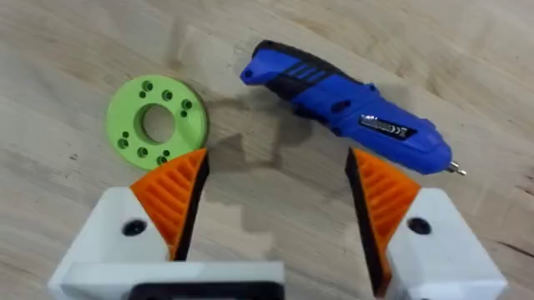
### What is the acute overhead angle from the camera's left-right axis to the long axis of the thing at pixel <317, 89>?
25°

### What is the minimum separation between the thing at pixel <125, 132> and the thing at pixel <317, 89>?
42mm

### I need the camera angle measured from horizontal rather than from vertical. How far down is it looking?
83°

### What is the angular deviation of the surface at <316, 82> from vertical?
84°

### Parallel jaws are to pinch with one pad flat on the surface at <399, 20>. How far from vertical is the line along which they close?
0°

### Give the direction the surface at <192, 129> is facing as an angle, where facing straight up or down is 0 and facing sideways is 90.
2°

